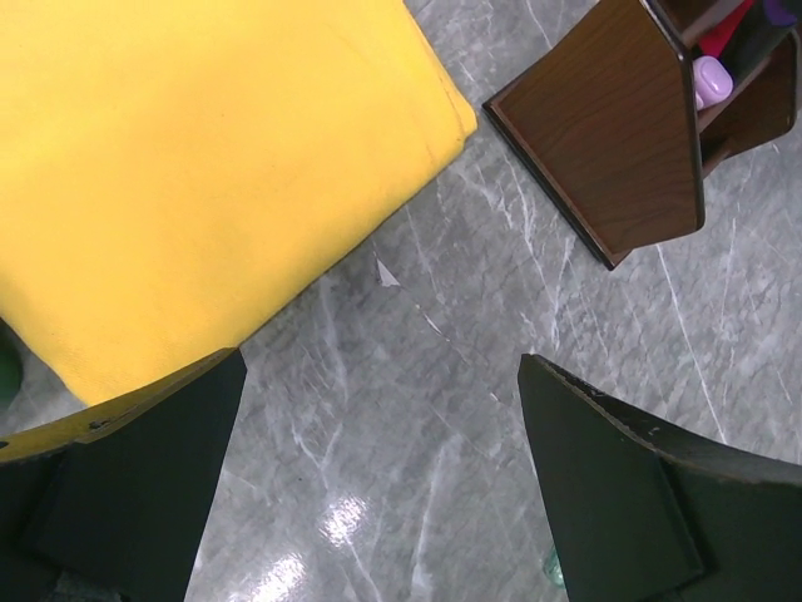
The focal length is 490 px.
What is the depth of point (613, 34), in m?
0.232
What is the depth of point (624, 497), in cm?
8.0
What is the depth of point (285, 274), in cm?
26.8
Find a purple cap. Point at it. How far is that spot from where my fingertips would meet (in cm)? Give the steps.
Where the fingertips would meet: pixel (379, 362), depth ~ 14.9 cm
Purple cap: pixel (711, 78), depth ~ 22.8 cm
Ahead = object depth - fingertip depth = 22.8 - 14.9 = 7.9 cm
Right of the fingertips ~ 15.2 cm
Down from the fingertips ~ -12.4 cm
Distance = sqrt(ahead**2 + right**2 + down**2) = sqrt(7.9**2 + 15.2**2 + (-12.4)**2) = 21.1 cm
